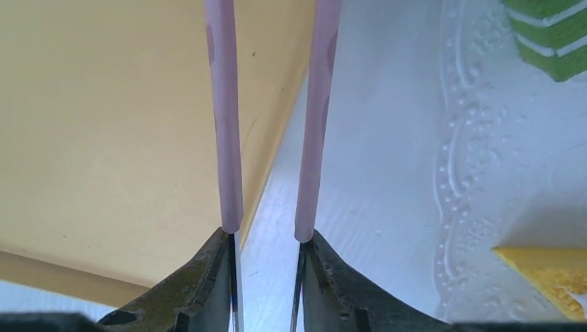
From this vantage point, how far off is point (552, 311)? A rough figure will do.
I'd estimate 23 cm.
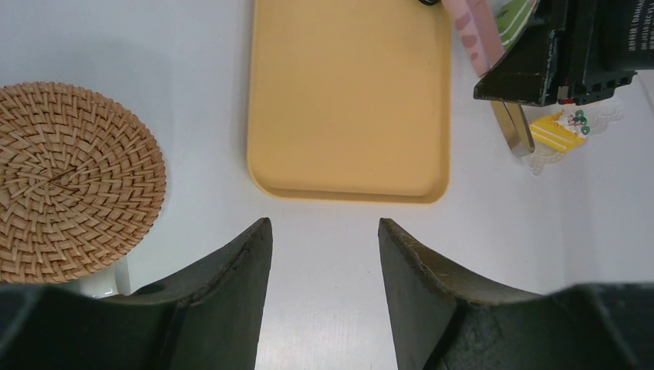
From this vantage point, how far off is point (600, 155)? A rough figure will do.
I'd estimate 51 cm.
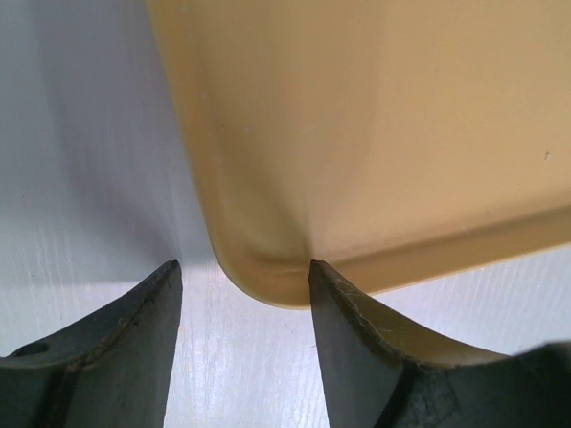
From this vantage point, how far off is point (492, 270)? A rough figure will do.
I'd estimate 18 cm.
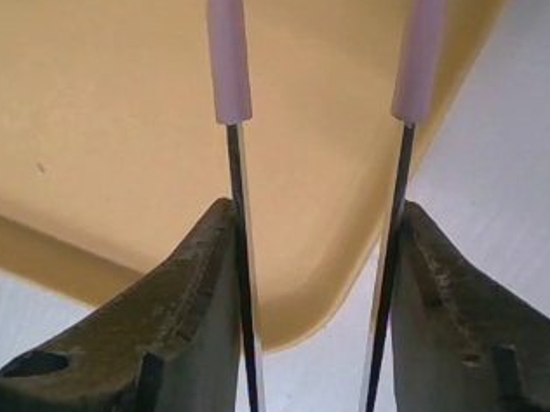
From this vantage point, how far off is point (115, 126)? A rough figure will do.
I'd estimate 21 cm.
